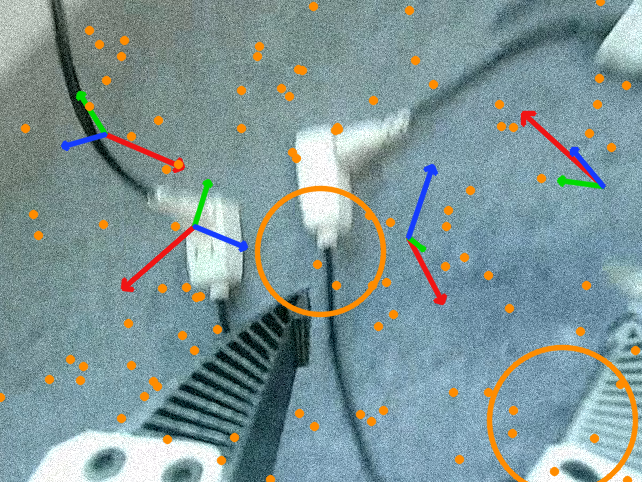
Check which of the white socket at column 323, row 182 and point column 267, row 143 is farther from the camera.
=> Point column 267, row 143, I'd say.
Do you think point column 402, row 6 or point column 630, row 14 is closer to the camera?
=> Point column 630, row 14 sits closer.
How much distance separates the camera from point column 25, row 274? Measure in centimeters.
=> I'd estimate 38.3 cm.
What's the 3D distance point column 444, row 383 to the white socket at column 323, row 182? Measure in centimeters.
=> Estimated: 11.3 cm.
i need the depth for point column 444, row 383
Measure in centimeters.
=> Estimated at 22.6 cm.
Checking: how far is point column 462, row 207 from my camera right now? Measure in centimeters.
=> Somewhere near 23.6 cm.
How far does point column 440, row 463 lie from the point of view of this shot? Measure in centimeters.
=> 22.0 cm, roughly.
